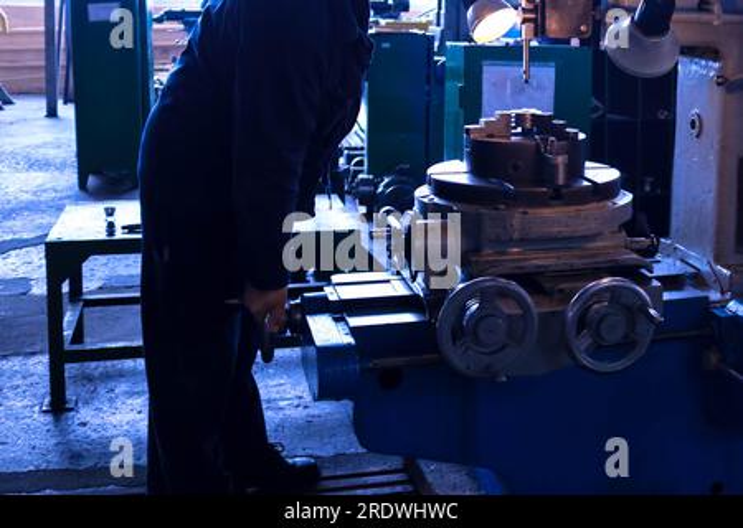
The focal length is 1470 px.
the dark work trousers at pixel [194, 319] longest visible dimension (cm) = 101
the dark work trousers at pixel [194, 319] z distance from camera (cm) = 383
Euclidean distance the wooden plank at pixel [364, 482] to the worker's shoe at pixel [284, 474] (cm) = 26
